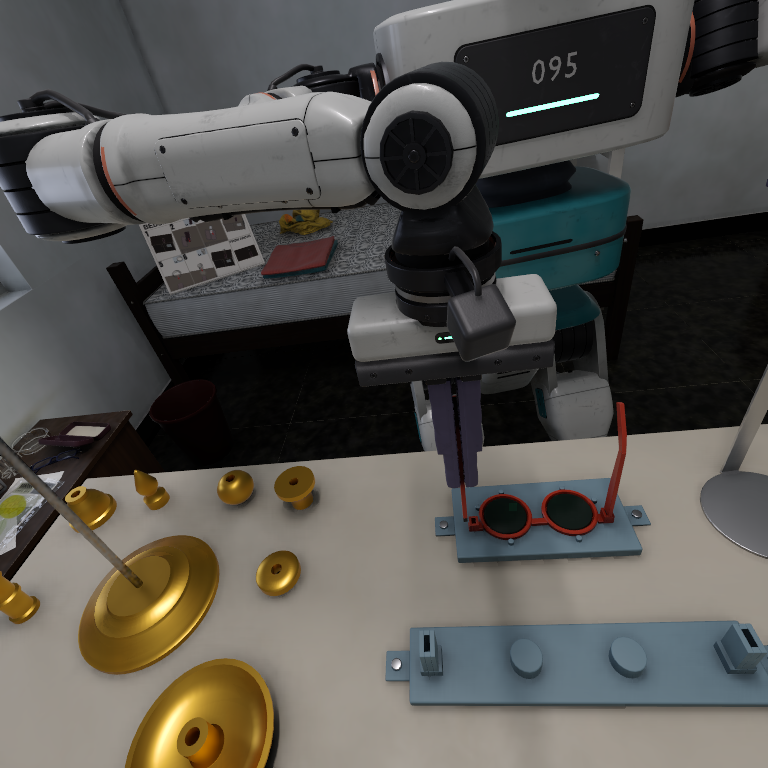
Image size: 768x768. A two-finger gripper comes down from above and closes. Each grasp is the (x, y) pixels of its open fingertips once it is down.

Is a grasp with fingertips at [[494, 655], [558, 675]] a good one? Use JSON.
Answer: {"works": true}

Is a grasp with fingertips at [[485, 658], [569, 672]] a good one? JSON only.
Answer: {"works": true}

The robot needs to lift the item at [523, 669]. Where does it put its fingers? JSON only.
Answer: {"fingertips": [[497, 652], [555, 669]]}

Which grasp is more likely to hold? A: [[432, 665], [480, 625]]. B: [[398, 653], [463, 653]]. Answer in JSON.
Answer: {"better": "B", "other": "finger_hits_object"}

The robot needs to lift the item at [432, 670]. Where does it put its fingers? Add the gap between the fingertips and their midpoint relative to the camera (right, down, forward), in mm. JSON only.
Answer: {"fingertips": [[410, 658], [451, 659]], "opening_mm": 35, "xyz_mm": [40, 237, 375]}

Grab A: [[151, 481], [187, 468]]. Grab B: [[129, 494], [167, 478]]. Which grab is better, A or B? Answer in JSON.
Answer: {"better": "B", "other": "finger_hits_object"}

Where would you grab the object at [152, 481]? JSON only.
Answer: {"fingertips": [[123, 505], [173, 472]]}

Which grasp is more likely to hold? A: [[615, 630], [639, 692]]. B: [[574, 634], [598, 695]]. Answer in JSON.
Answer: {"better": "A", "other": "misses"}

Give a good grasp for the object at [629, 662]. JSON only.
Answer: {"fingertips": [[596, 639], [658, 682]]}

